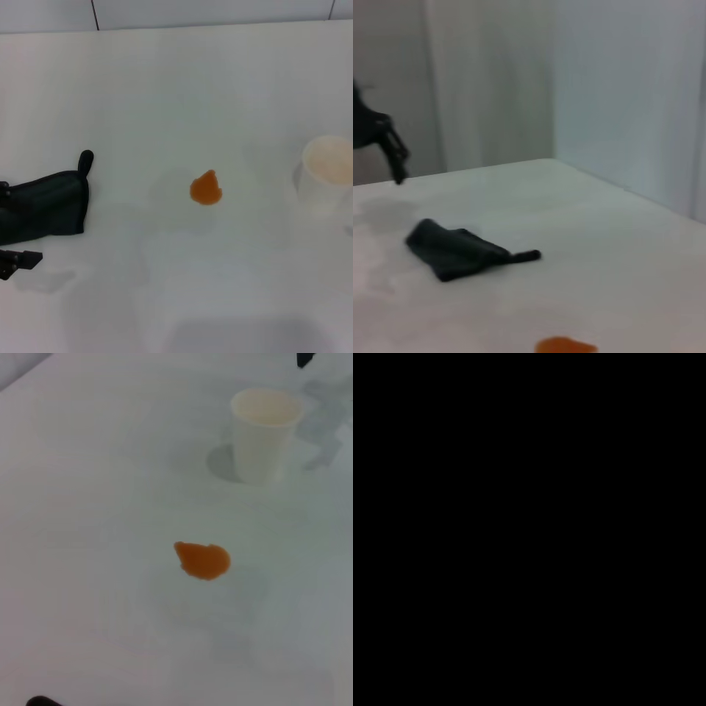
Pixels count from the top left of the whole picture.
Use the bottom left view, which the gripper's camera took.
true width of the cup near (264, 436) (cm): 5.8
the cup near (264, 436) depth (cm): 42.3
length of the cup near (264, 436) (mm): 96
